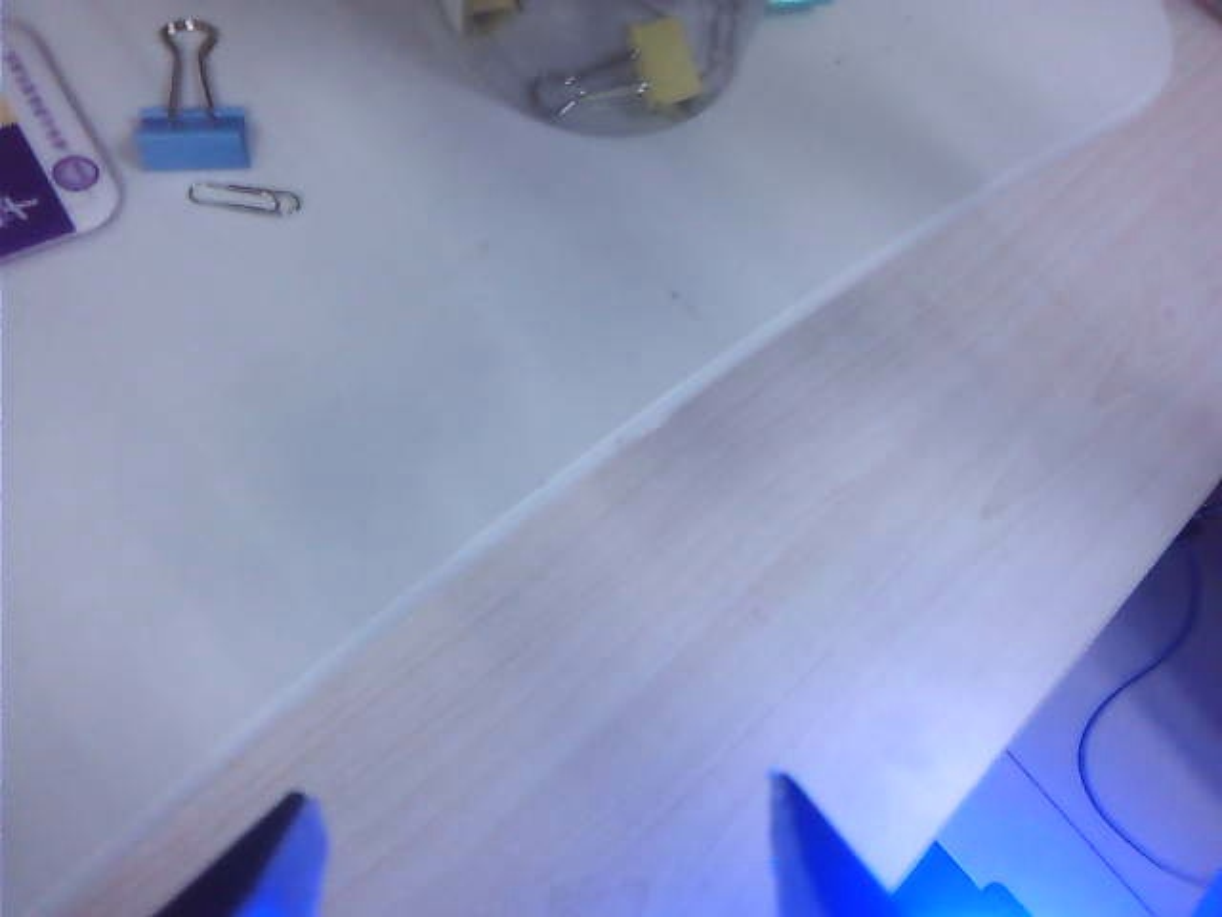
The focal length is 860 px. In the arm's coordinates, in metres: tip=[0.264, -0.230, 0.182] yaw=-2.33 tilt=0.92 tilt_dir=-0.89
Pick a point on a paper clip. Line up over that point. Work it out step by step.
Paper clip: pixel (249, 199)
Going straight down, the gripper lands at: (487, 820)
Error right in the image ≈ -0.077 m
Error up in the image ≈ 0.151 m
Image right, in the arm's axes = (cos(yaw), sin(yaw)) = (cos(-2.33), sin(-2.33)) = (-0.688, -0.725)
Image up, in the arm's axes = (-sin(yaw), cos(yaw)) = (0.725, -0.688)
Move = error right × image right + error up × image up = -0.077 × (-0.688, -0.725) + 0.151 × (0.725, -0.688) = (0.162, -0.048) m
Goal = tip + move = (0.264, -0.230) + (0.162, -0.048) = (0.426, -0.278) m
Distance to move = √(0.162² + (-0.048)²) = 0.169 m
Lined up before moving (within 0.02 m)? 0.169 ≥ 0.02, so no
